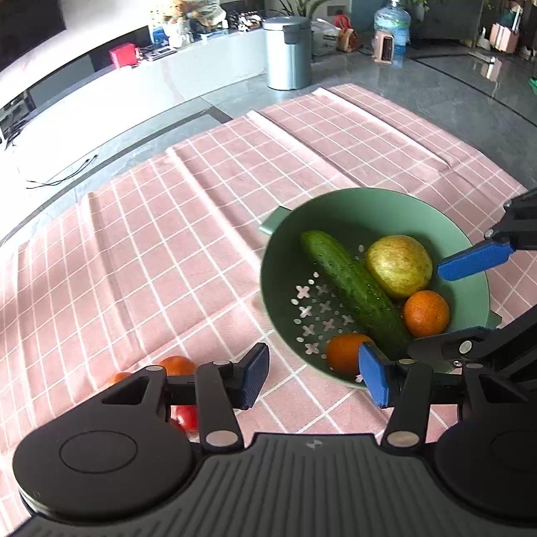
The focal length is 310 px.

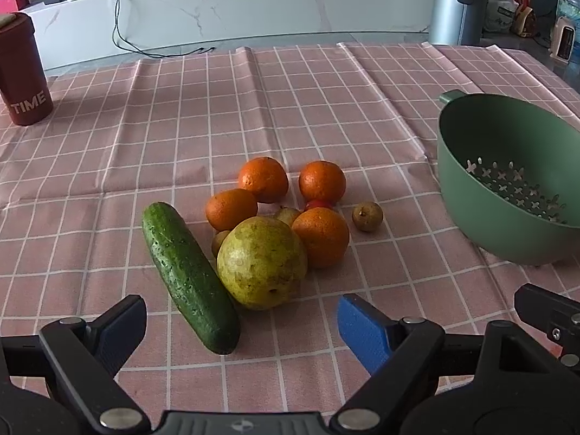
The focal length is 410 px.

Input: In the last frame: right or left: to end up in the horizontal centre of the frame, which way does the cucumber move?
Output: right
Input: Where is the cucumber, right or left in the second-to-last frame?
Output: right
